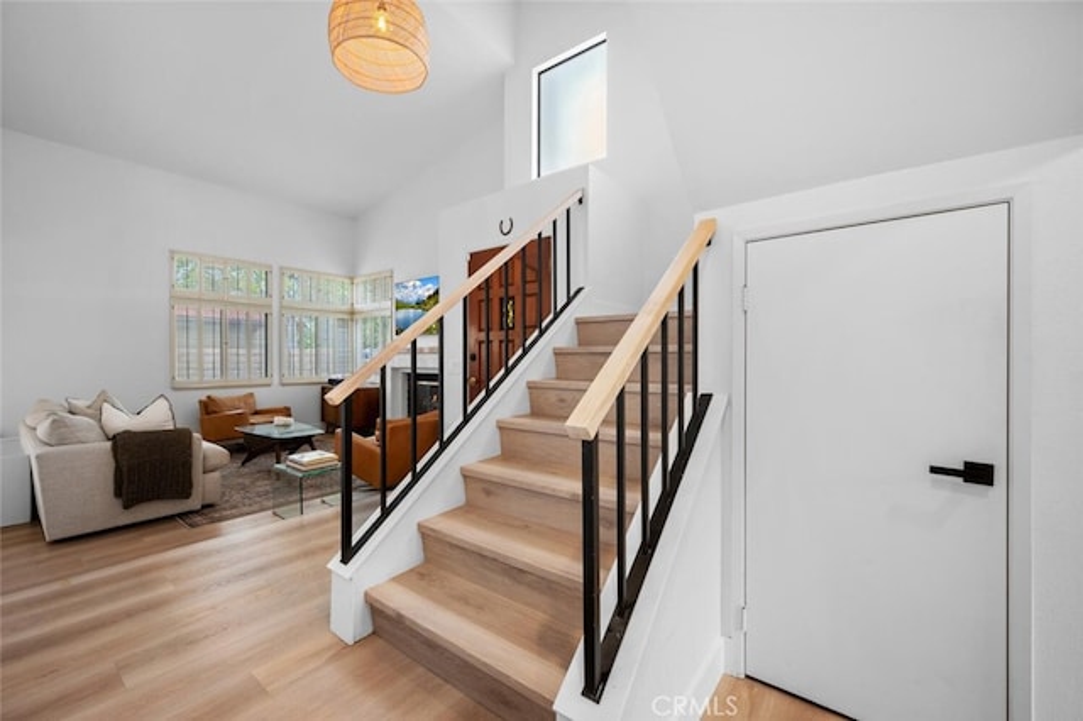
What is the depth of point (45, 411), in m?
4.086
